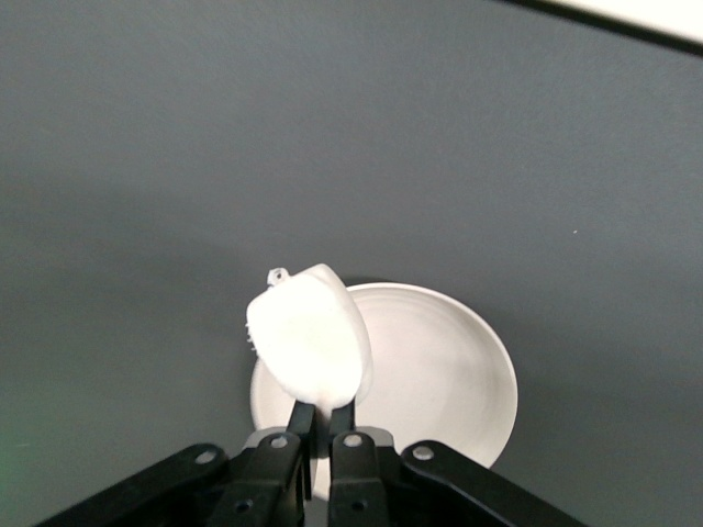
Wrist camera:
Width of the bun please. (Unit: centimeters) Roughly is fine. ~4 cm
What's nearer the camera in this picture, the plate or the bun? The bun
